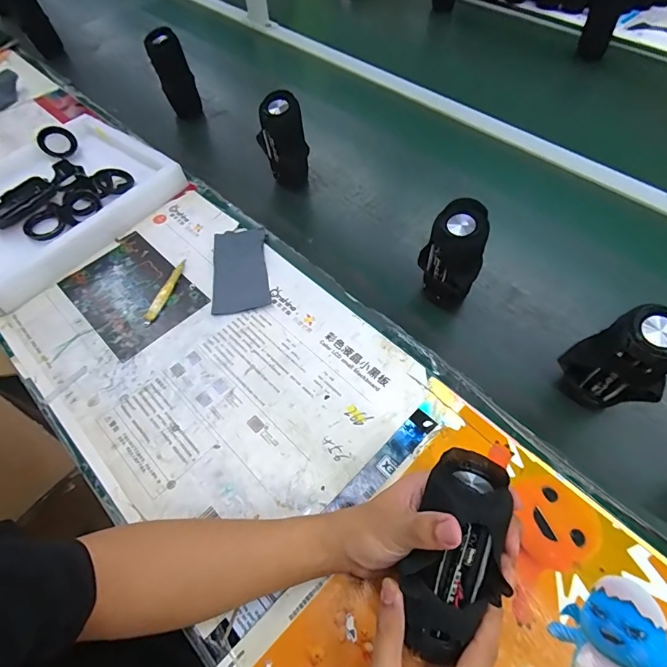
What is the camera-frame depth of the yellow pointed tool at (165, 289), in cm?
59.4
